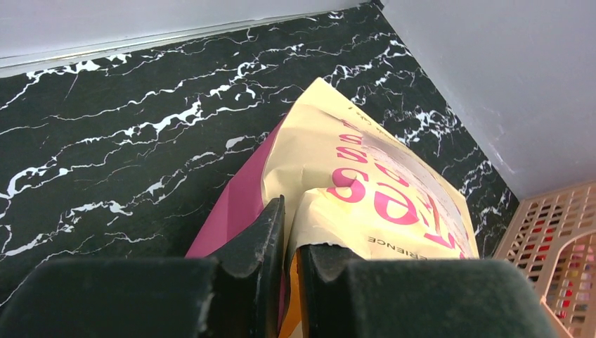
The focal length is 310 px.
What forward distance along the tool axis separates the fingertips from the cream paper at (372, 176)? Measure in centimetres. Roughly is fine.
1 cm from the fingertips.
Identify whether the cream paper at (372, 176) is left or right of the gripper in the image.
The cream paper at (372, 176)? right.
